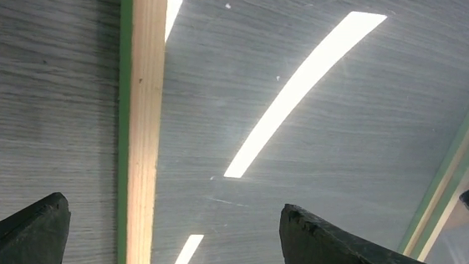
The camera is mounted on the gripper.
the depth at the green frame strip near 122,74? 17.1 cm
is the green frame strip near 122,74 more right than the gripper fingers nope
